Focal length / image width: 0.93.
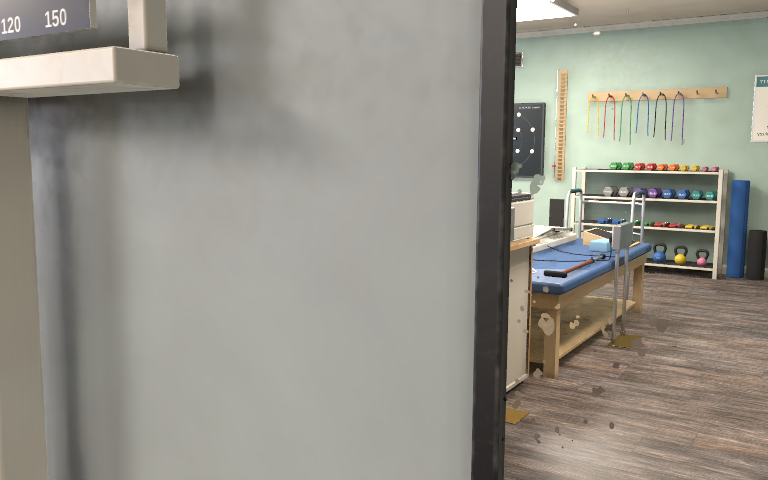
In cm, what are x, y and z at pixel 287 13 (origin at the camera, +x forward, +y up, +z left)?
(62.7, 19.8, 8.4)

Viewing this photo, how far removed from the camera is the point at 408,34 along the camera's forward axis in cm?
56.5

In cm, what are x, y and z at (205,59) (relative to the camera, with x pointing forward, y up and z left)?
(68.6, 17.2, 17.1)

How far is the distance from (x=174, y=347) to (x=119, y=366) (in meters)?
0.098

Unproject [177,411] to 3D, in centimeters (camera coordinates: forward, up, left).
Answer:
(75.9, -18.1, 21.8)

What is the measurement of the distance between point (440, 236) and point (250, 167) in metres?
0.207

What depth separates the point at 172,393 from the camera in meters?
0.760

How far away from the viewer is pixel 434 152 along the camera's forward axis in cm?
56.3

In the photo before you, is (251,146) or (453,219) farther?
(251,146)

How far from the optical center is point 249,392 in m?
0.699

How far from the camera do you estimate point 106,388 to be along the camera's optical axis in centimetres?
82.2

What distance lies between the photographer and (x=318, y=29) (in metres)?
0.611

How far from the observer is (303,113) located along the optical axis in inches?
24.75

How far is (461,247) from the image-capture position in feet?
1.831

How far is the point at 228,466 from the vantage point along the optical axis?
725 millimetres

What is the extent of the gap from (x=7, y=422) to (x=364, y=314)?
17.59 inches

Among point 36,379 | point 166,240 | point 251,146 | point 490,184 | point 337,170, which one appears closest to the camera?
point 490,184

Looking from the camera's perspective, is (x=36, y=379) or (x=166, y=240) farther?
(x=36, y=379)

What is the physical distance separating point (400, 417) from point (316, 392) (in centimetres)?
9.0

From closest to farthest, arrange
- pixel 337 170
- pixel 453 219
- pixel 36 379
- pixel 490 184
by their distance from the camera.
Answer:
pixel 490 184 → pixel 453 219 → pixel 337 170 → pixel 36 379

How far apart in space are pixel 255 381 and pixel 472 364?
0.236 m

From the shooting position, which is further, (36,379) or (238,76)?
(36,379)

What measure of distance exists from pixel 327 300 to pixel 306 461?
0.157 metres
